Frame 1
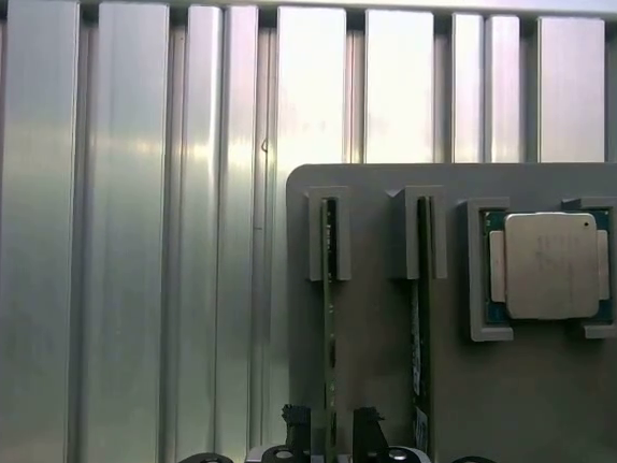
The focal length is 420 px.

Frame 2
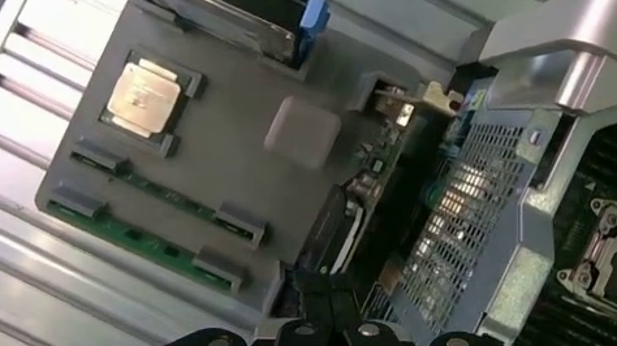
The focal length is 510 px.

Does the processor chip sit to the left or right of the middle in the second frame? Left
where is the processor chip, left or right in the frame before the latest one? Right
